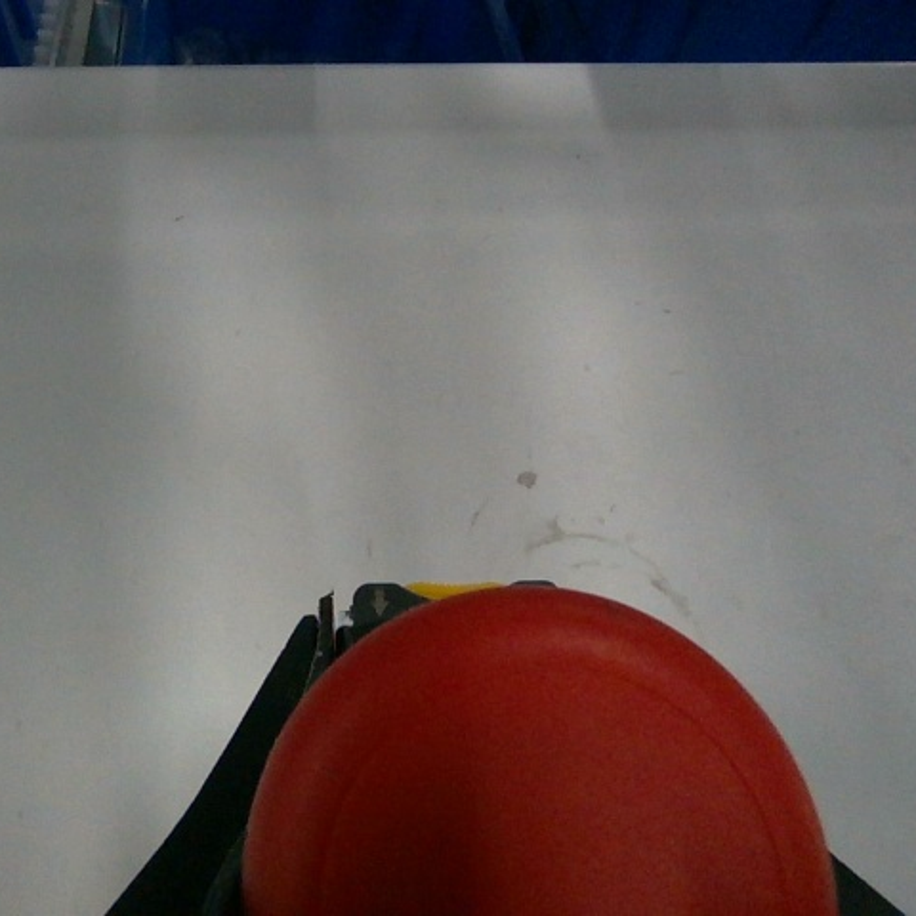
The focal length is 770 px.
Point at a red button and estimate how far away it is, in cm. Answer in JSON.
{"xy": [529, 766], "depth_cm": 5.9}
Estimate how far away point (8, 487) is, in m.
0.21
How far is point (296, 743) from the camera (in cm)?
6.2
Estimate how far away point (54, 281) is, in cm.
23.8
